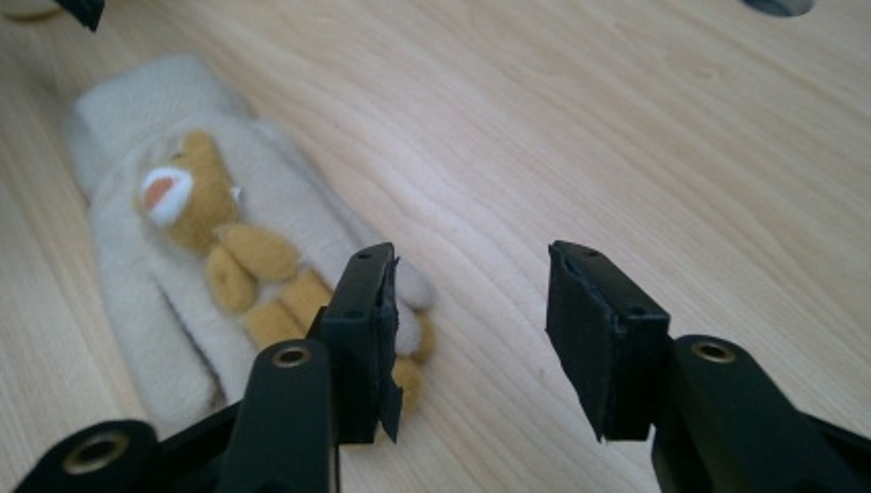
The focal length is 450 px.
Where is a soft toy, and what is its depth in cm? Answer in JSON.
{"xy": [235, 237], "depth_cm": 16.5}
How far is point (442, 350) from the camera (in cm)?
18.8
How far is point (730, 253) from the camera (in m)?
0.210
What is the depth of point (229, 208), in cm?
16.8
